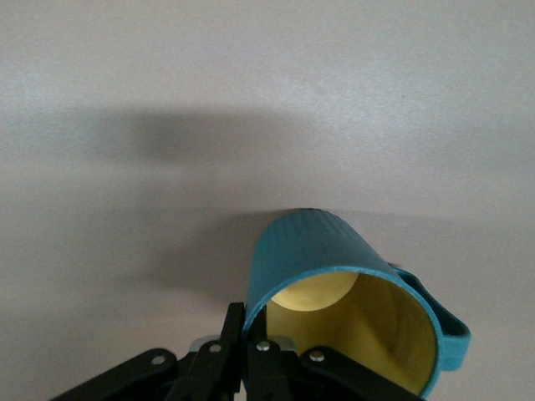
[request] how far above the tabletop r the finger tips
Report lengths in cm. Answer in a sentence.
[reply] The fingertips are 5.0 cm off the tabletop.
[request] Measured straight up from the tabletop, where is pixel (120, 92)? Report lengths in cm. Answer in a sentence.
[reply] Relative to the tabletop, the height of pixel (120, 92) is 0.0 cm.
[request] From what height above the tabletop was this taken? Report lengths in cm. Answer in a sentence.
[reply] The camera is 19.6 cm above the tabletop.
